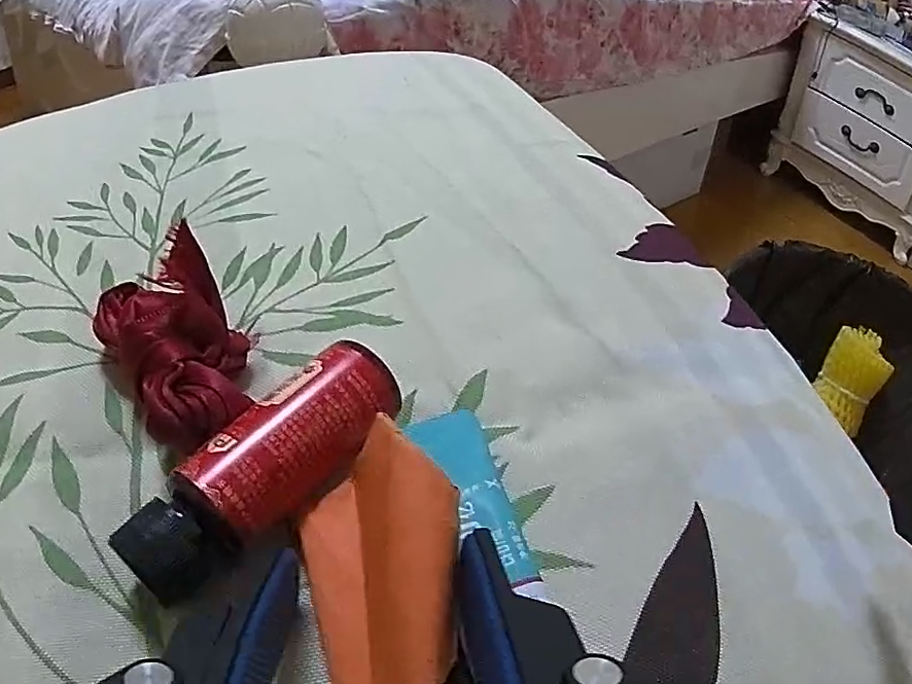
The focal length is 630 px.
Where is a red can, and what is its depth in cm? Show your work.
Location: (286, 435)
Opposite edges: (223, 428), (299, 515)
Size in the image = sqrt((299 - 223)^2 + (515 - 428)^2) = 116 px
True size: about 2.4 cm
Depth = focal length * true size / size in the image = 630 * 2.4 / 116 = 13.0 cm
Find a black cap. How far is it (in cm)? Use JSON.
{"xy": [161, 546], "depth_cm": 11.4}
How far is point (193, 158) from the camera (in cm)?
25.2
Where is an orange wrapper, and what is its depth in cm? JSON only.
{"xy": [384, 594], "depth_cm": 11.0}
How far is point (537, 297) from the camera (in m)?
0.19
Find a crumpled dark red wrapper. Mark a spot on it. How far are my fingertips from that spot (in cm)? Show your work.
Where the fingertips would meet: pixel (370, 565), depth: about 13.1 cm
Crumpled dark red wrapper: pixel (172, 349), depth: about 15.1 cm
Ahead = object depth - fingertip depth = 15.1 - 13.1 = 2.0 cm
Right of the fingertips: about -4.9 cm
Down from the fingertips: about -4.8 cm
Total distance = sqrt(ahead^2 + right^2 + down^2) = sqrt(2.0^2 + (-4.9)^2 + (-4.8)^2) = 7.1 cm
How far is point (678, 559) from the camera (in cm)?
13.4
